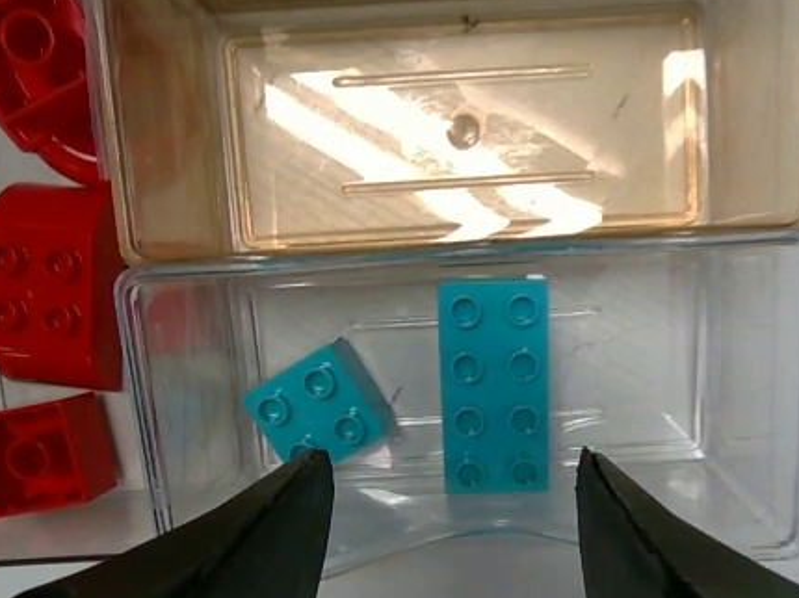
[request] left or right: gripper position relative to the small cyan brick located at (318, 400) in the image?
[reply] right
[request] In the picture, would the long cyan brick located at (493, 385) be moved right or left to get to the small cyan brick located at (318, 400)?
[reply] left
[request] With a forward move of 30 mm, do the fingertips end up short of where they'd be level with the long cyan brick located at (493, 385)?
[reply] Yes.
